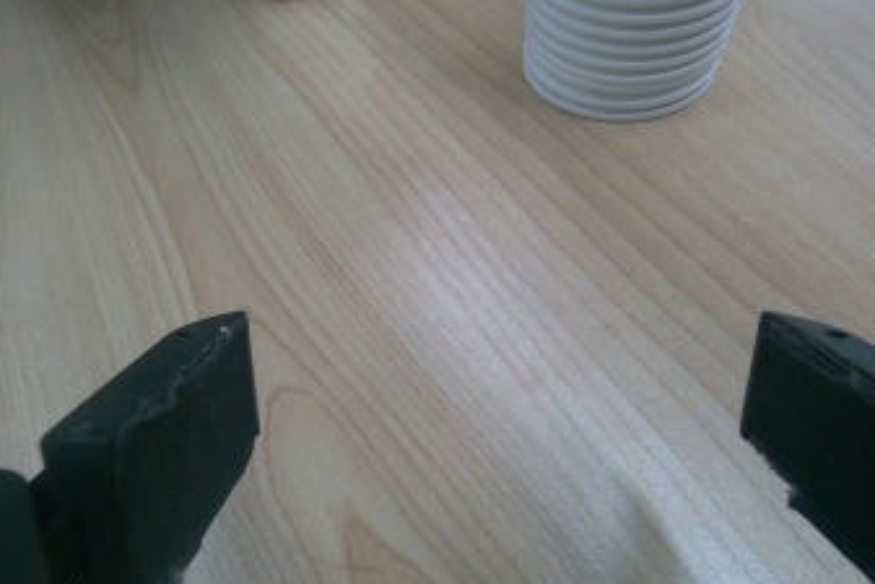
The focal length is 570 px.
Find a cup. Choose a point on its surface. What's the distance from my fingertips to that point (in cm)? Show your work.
Where the fingertips would meet: at (492, 336), depth ≈ 11.2 cm
Cup: at (621, 48), depth ≈ 17.8 cm
Forward = object depth - fingertip depth = 17.8 - 11.2 = 6.6 cm
Right of the fingertips ≈ 4.6 cm
Down from the fingertips ≈ -8.7 cm
Total distance = sqrt(forward^2 + right^2 + down^2) = sqrt(6.6^2 + 4.6^2 + (-8.7)^2) = 11.8 cm
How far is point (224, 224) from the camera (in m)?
0.193
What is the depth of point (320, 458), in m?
0.145
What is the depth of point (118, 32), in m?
0.269
